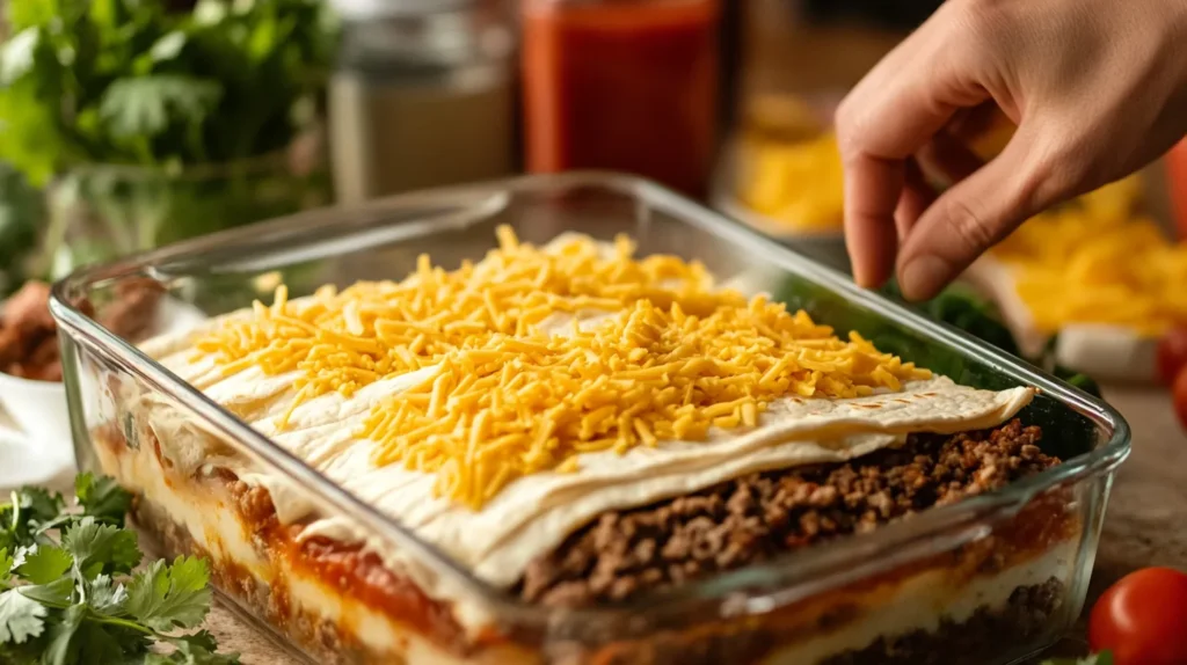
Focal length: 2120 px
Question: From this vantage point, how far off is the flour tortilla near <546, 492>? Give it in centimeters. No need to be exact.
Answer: 62 cm.

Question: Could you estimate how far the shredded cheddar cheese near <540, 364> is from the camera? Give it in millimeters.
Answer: 699 mm.

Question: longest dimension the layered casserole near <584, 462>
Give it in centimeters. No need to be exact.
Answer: 31 cm.

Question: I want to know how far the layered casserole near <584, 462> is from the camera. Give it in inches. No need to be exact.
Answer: 25 in.

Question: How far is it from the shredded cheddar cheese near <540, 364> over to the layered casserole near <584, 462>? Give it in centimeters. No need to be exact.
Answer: 7 cm.

